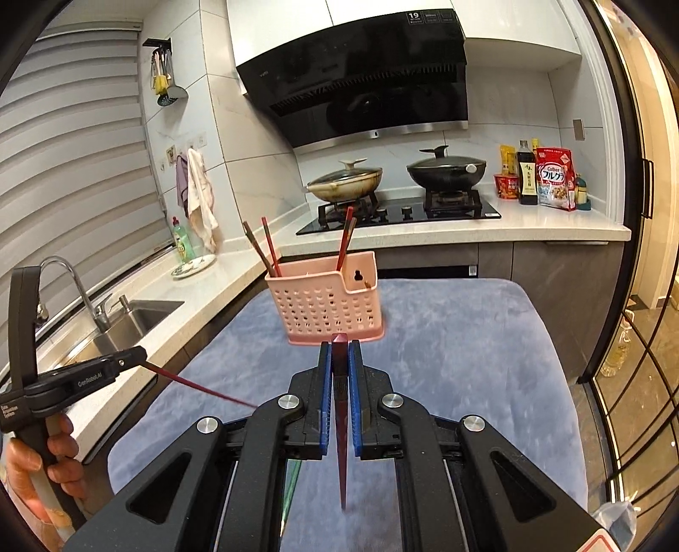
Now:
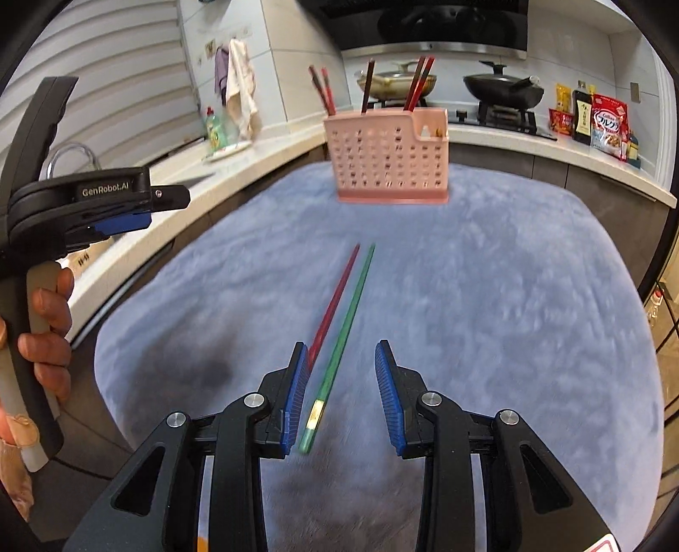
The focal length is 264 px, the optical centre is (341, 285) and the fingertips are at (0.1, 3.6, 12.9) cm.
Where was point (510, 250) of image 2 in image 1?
[433, 384]
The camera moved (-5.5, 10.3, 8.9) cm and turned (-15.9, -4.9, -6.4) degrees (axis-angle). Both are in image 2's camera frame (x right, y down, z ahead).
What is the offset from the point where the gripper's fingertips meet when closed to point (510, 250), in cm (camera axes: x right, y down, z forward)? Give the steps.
In image 1: (433, 384)
Lens distortion: too large to triangulate
Estimated depth: about 26.9 cm
Right of the camera: about 20.4 cm
Down from the camera: about -4.2 cm
Offset = (right, down, depth) - fingertips = (20.4, -4.2, 26.9) - (0.1, 3.6, 12.9) = (20.3, -7.8, 14.0) cm
Between the fingers? no
